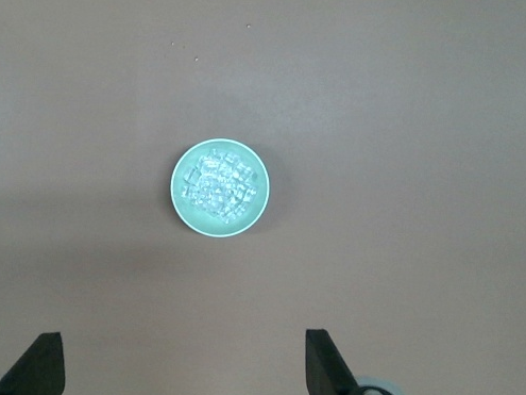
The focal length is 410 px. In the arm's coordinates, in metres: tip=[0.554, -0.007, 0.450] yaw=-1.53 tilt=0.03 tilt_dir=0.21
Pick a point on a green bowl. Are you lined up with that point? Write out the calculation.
Green bowl: at (210, 226)
Spot straight below the gripper: (202, 202)
Offset right in the picture ≈ 0.011 m
Offset up in the picture ≈ -0.033 m
Picture right, in the arm's axes = (cos(yaw), sin(yaw)) = (cos(-1.53), sin(-1.53)) = (0.041, -0.999)
Picture up, in the arm's axes = (-sin(yaw), cos(yaw)) = (0.999, 0.041)
Move = offset right × picture right + offset up × picture up = 0.011 × (0.041, -0.999) + (-0.033) × (0.999, 0.041) = (-0.033, -0.012) m
Target = tip + move = (0.554, -0.007) + (-0.033, -0.012) = (0.521, -0.019) m
Distance to move = √((-0.033)² + (-0.012)²) = 0.035 m
Lined up (within 0.02 m)? 0.035 ≥ 0.02, so no
